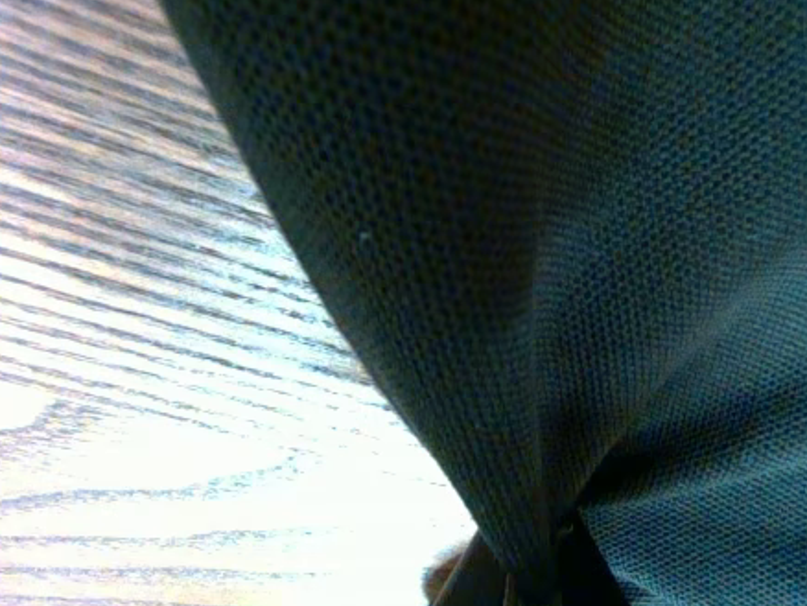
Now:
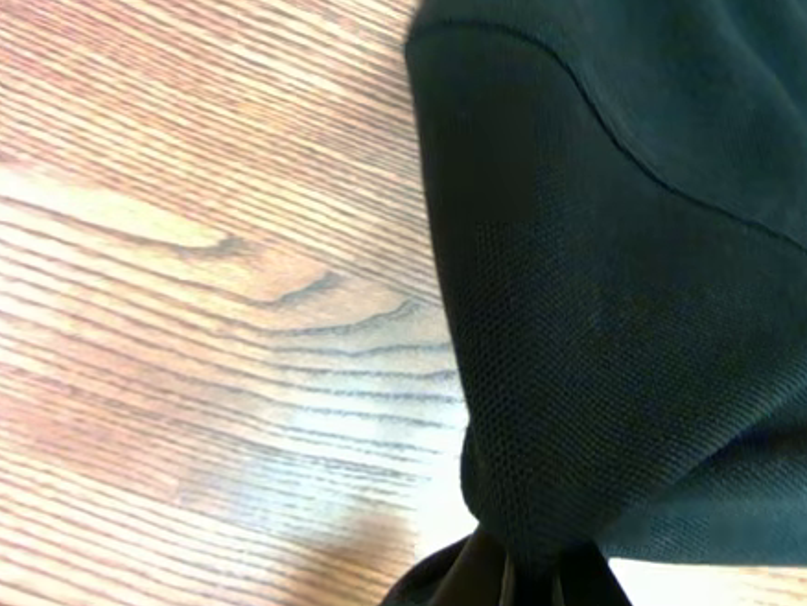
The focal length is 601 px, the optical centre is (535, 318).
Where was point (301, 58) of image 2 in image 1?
out of view
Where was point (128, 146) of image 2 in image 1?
out of view
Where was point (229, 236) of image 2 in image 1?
out of view
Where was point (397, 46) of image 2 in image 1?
out of view
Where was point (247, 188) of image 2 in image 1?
out of view
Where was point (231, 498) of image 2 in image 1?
out of view
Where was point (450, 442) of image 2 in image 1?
out of view
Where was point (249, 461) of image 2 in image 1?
out of view
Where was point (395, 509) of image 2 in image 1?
out of view
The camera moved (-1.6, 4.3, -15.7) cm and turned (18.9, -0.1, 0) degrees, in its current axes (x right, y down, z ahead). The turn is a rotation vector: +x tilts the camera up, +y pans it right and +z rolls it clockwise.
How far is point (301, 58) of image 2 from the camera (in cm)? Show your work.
Same point in image 1: out of view, so can't triangulate
Depth by eye ≈ 20.6 cm
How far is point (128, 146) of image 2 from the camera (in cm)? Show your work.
Same point in image 1: out of view, so can't triangulate
Depth by eye ≈ 21.2 cm
